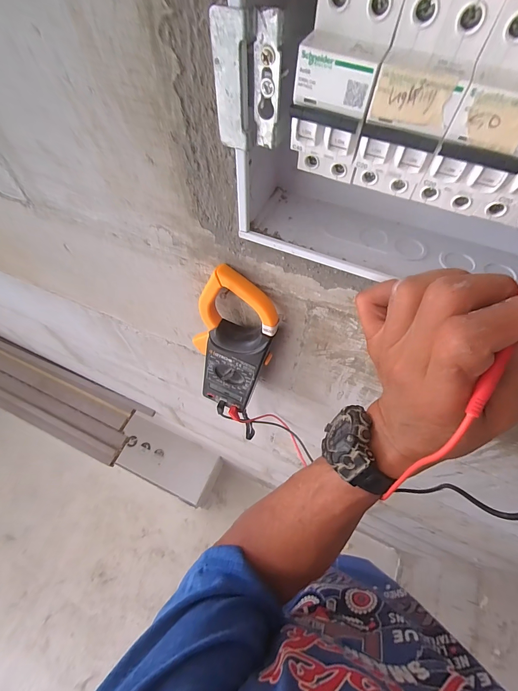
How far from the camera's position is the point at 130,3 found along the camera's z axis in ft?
0.499

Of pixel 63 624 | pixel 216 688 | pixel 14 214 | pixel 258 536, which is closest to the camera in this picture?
pixel 216 688

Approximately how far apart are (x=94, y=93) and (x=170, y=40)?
7.5 cm

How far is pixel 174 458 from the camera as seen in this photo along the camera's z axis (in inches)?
51.33

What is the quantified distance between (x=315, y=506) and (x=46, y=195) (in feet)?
1.300

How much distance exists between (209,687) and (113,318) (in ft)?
1.522

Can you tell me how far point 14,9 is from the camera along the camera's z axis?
0.176m

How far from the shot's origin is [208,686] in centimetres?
20.0

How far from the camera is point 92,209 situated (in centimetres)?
29.8

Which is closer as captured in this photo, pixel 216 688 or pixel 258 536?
pixel 216 688

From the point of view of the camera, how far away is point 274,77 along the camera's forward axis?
156mm

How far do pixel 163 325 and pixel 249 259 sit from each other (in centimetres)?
23.0

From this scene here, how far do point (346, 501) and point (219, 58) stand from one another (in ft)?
1.016

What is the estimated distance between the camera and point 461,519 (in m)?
0.579

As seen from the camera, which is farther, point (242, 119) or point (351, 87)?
point (242, 119)

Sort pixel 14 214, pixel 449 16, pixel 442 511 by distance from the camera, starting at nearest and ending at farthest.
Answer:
1. pixel 449 16
2. pixel 14 214
3. pixel 442 511

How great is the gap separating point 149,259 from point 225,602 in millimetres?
323

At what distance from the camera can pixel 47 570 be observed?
1.292m

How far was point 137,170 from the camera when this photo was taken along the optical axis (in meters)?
0.236

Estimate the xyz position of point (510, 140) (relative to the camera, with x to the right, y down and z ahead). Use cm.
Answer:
(10.6, -8.6, 13.0)

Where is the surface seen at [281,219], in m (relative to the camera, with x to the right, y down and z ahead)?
(0.019, -0.105, 0.256)

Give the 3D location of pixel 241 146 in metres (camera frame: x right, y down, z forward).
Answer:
(-0.010, -0.118, 0.183)

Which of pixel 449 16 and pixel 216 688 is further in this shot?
pixel 216 688
